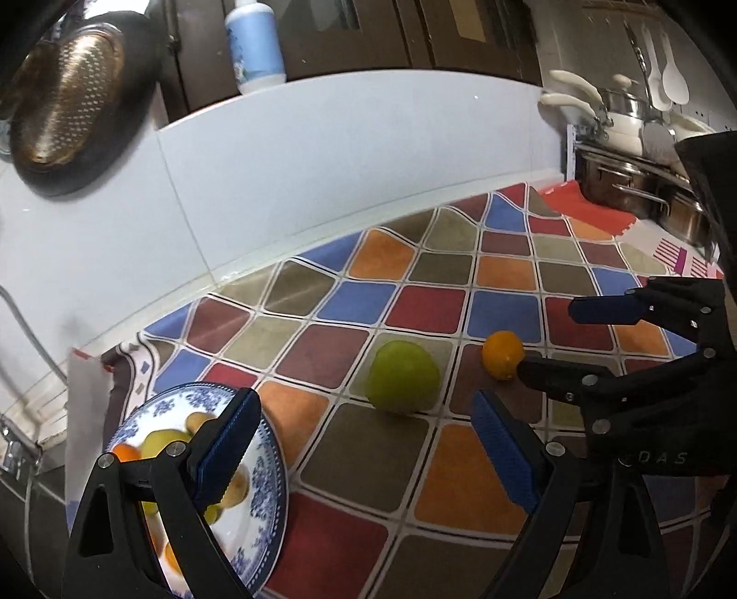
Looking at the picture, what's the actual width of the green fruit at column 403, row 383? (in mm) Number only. 46
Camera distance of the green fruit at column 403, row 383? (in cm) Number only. 16.5
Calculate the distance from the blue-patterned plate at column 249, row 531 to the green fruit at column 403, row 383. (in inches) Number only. 5.4
